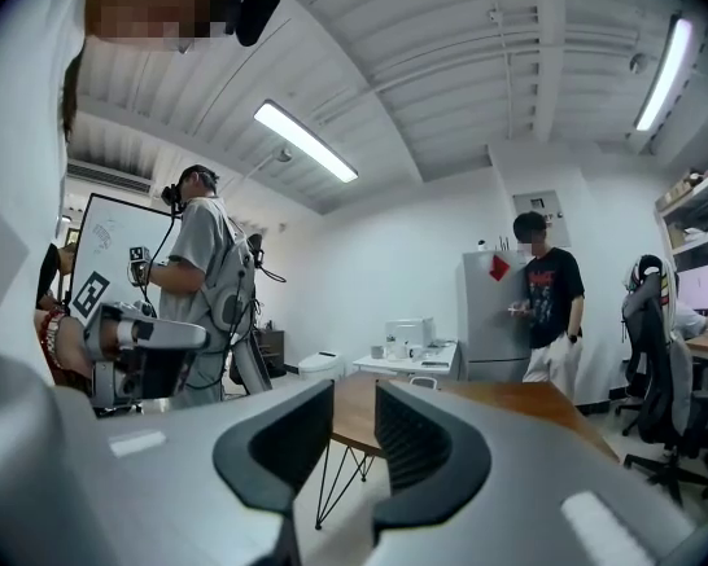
- depth from camera for the point at [460, 130]
A rough figure will do. Reply in plain English.
- Approximately 166 cm.
- depth from camera for the point at [366, 244]
A rough figure will do. Reply in plain English.
- Approximately 270 cm.
- depth from camera for the point at [234, 157]
A rough figure will do. Reply in plain English.
- Approximately 189 cm.
- depth from camera for the point at [427, 372]
A rough figure will do. Reply in plain English.
- Approximately 99 cm.
